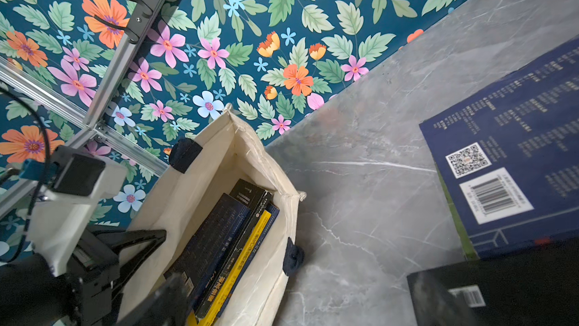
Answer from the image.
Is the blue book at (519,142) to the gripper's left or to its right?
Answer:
Right.
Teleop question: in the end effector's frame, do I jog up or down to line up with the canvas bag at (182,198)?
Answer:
Down.
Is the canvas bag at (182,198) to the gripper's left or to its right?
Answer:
Left.
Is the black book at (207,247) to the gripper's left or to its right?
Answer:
Left.
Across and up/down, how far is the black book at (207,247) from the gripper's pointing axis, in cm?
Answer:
15.0 cm left and 21.9 cm down.
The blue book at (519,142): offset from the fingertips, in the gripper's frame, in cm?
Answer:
16.3 cm right, 2.2 cm up and 9.1 cm forward.
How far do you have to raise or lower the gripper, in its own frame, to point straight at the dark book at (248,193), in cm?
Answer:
15.2 cm down.
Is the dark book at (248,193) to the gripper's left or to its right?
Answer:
Left.
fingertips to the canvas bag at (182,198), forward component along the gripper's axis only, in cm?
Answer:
18.4 cm.
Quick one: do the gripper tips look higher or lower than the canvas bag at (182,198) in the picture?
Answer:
Lower.
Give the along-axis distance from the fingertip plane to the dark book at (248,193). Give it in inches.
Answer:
10.8 in.
